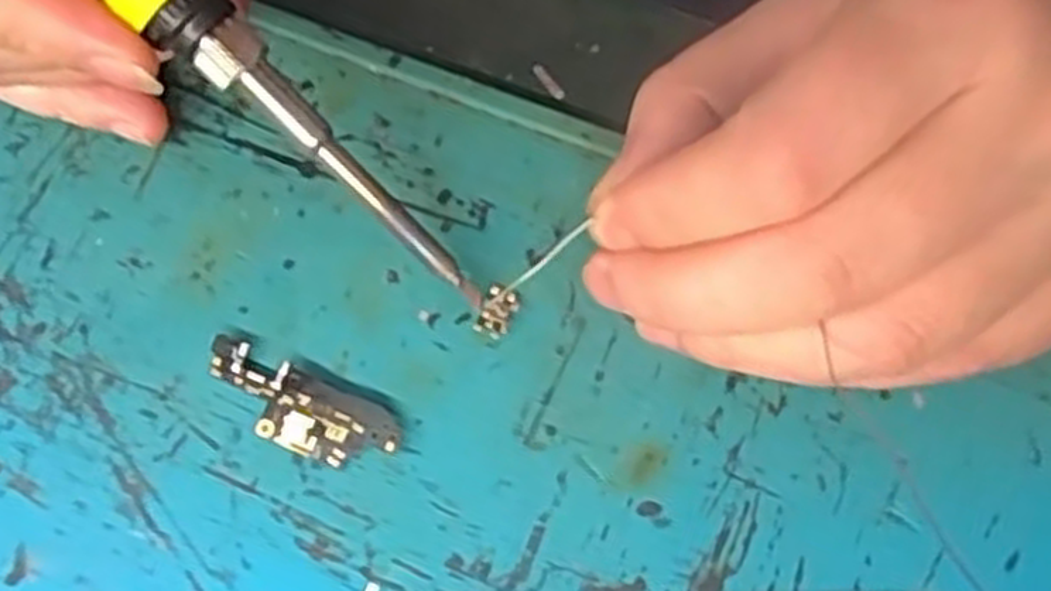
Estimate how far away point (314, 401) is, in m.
0.209
